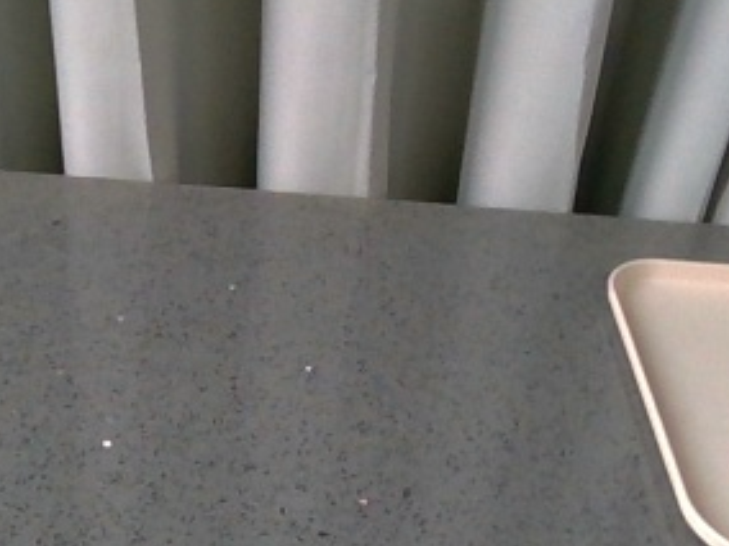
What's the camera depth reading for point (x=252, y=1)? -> approximately 62.4 cm
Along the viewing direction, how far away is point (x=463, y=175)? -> approximately 68.2 cm
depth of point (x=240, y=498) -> approximately 42.9 cm
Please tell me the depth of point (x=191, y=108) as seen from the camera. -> approximately 65.6 cm
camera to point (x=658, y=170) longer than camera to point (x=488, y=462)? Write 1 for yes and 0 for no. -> 1
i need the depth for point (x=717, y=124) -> approximately 63.0 cm
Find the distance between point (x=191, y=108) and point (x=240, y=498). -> approximately 30.9 cm
